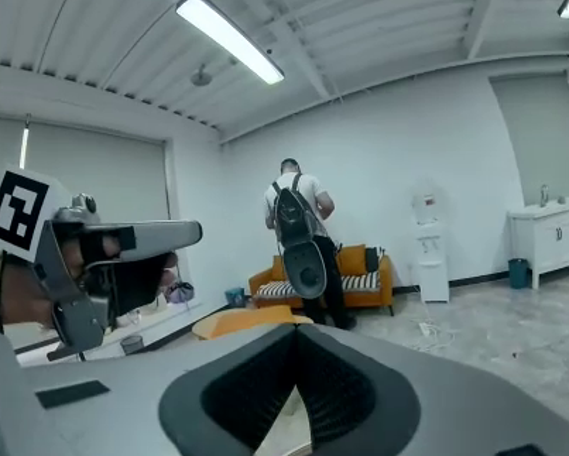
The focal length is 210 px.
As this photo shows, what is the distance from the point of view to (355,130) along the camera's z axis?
253.0cm

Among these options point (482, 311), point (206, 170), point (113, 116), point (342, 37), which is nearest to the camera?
point (482, 311)

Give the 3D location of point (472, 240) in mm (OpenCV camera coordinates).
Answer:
(2167, 166, 1987)

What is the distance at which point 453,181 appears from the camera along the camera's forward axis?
2.039 meters

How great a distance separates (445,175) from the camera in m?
2.080

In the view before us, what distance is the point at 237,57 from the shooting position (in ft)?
4.669

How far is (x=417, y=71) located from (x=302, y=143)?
174.4cm

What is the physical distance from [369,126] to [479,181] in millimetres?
1497

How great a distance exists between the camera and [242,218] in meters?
3.400

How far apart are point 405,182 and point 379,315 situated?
1.558 metres

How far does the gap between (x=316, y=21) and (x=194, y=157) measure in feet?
7.613

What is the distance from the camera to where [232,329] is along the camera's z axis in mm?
1232

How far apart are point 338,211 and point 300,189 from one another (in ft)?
3.781

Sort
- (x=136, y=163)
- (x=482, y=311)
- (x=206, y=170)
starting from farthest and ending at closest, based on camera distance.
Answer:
(x=206, y=170) → (x=136, y=163) → (x=482, y=311)

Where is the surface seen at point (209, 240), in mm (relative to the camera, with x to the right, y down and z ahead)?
(-1088, 187, 3046)

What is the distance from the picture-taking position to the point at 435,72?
1951 millimetres

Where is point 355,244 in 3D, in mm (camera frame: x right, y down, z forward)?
(906, 221, 2668)

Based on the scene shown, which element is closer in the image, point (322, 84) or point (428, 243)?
point (428, 243)

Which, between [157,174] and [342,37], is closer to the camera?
[342,37]

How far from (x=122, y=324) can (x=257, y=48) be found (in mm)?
2849

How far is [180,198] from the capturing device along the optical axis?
2680 millimetres

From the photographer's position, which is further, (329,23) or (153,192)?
(153,192)

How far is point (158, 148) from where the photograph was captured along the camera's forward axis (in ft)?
8.724
